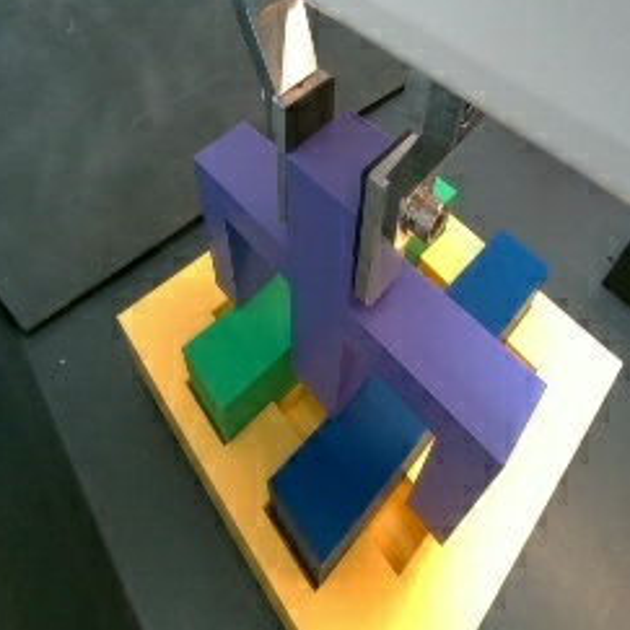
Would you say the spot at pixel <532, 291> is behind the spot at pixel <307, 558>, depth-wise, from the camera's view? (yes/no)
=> yes
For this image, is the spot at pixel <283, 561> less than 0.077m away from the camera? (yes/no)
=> no
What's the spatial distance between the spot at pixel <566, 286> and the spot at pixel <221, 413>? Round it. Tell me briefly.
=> Approximately 0.32m.
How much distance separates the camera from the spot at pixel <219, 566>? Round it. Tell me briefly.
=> I'd say 0.24m.
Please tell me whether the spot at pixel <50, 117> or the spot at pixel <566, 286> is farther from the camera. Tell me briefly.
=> The spot at pixel <566, 286>.
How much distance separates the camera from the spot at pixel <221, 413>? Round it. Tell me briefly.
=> About 0.20m from the camera.
